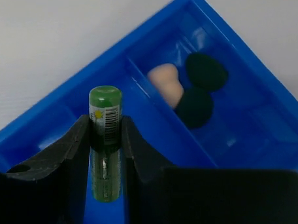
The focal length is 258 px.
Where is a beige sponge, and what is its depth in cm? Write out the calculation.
Position in the image: (167, 80)
Endpoints: (157, 66), (181, 98)
Apparent span = √((181 − 157)² + (98 − 66)²) = 40 px
Real span ≈ 4.5 cm
Distance from the camera = focal length × real span / apparent span = 258 × 4.5 / 40 = 29.0 cm
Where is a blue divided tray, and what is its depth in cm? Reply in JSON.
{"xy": [65, 97], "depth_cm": 25.1}
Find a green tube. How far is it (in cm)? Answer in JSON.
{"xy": [105, 113], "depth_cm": 12.8}
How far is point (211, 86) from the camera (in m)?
0.298
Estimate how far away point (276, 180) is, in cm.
3.3
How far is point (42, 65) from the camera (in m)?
0.335
